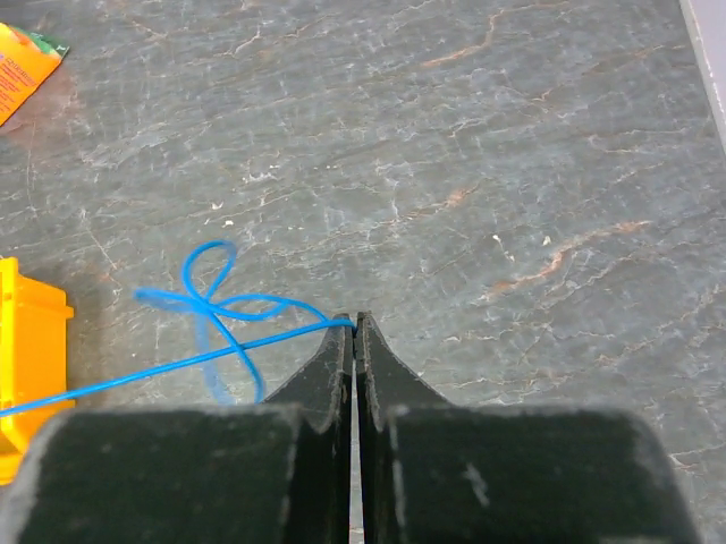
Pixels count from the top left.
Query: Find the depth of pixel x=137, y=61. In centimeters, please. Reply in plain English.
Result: Somewhere near 52.2 cm.
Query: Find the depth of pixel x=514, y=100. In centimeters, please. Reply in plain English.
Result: 47.3 cm from the camera.
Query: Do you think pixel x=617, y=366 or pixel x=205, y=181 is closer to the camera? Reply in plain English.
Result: I'd say pixel x=617, y=366.
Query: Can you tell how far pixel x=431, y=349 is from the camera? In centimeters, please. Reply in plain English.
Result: Roughly 40.0 cm.
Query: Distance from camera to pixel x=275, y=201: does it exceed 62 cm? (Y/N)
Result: N
